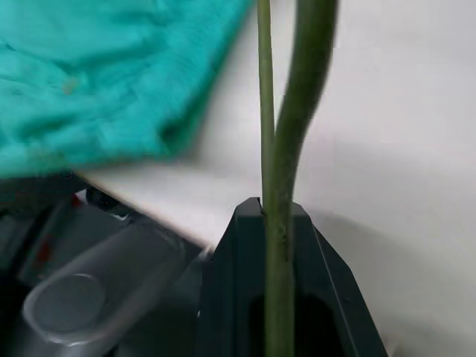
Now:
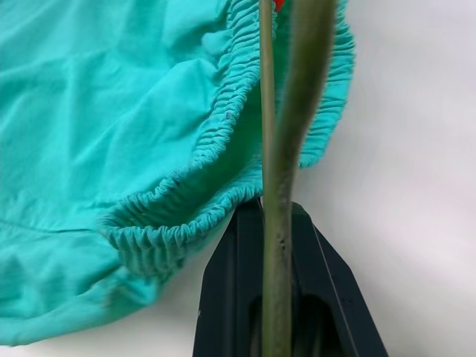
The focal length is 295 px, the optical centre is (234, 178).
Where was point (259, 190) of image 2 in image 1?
moved
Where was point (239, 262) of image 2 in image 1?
on the gripper
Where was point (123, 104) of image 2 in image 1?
out of view
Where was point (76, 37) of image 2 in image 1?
out of view
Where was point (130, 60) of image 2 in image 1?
out of view
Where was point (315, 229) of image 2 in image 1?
on the gripper
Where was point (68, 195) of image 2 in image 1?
out of view
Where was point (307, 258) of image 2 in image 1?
on the gripper
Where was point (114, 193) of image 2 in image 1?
out of view
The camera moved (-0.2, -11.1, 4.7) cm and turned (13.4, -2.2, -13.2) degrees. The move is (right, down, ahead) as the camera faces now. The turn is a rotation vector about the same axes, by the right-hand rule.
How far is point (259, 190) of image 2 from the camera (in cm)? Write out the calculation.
In image 1: it moved, so can't triangulate
Estimated depth ~ 7.7 cm
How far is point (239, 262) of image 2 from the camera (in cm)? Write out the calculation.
In image 1: it moves with the camera, so can't triangulate
Estimated depth ~ 6.4 cm
